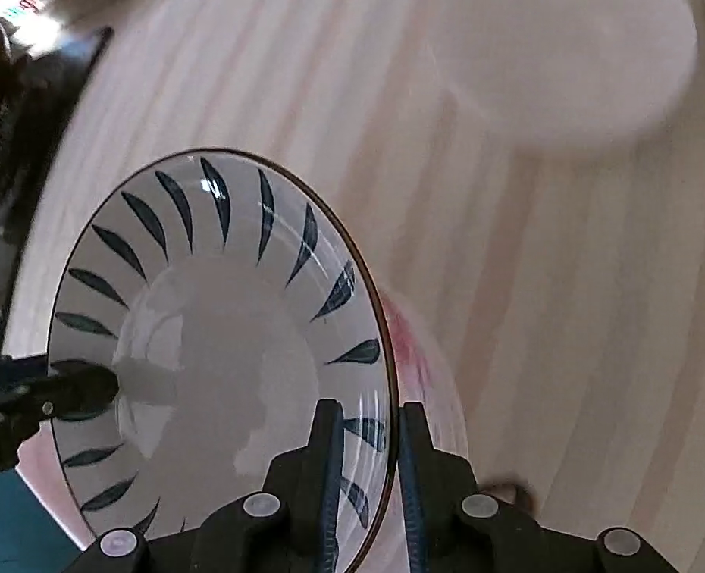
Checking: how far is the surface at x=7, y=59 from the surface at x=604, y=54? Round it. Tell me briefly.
Approximately 59 cm.

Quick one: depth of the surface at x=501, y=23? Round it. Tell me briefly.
About 23 cm.

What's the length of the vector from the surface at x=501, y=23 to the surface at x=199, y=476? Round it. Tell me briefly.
Best guess: 27 cm.

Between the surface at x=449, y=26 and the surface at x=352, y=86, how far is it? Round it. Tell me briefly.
Looks like 7 cm.

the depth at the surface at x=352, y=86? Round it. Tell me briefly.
I'd estimate 26 cm.

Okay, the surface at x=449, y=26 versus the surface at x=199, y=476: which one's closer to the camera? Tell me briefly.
That's the surface at x=199, y=476.

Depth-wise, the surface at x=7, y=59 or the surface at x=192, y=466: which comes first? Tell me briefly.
The closer one is the surface at x=192, y=466.

